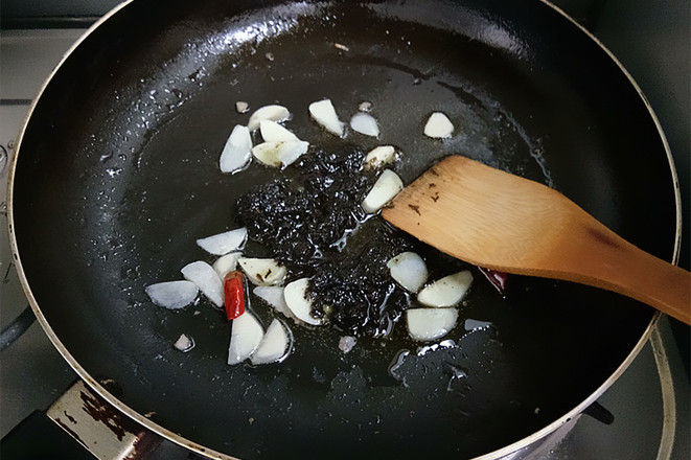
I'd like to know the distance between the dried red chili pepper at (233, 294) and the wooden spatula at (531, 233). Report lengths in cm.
That's roughly 13.9 centimeters.

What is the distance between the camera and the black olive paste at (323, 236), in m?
0.404 meters or so.

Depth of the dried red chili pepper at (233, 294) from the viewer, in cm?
I'd say 38.8 centimeters.

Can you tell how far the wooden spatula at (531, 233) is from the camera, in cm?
Maybe 38.5 centimeters.

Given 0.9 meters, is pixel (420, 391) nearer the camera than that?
yes

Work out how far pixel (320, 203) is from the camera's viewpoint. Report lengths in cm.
41.3 centimeters, roughly.

